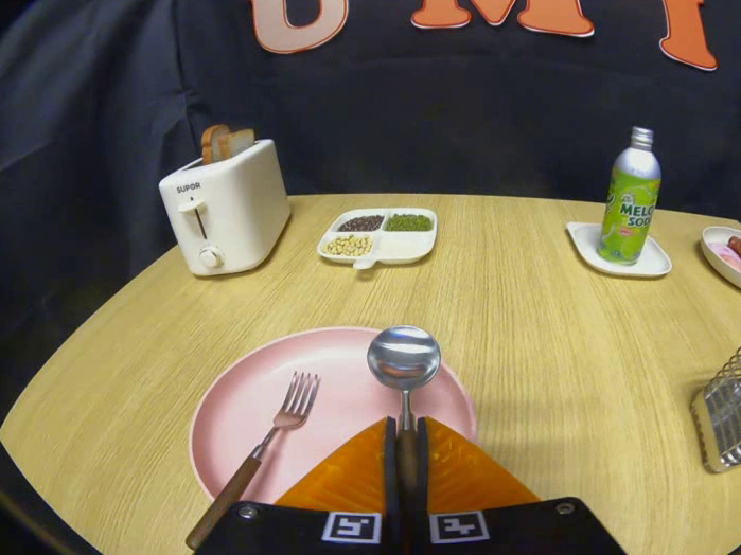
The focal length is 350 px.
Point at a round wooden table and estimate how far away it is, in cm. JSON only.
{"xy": [546, 360], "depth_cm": 28.0}
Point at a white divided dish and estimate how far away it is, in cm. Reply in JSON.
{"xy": [378, 236], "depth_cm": 47.8}
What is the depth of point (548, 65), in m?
0.504
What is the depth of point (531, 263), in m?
0.422
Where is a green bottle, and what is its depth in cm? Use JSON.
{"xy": [631, 198], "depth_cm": 33.5}
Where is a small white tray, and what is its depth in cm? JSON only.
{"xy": [649, 263], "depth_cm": 38.9}
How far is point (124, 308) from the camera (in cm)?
38.6
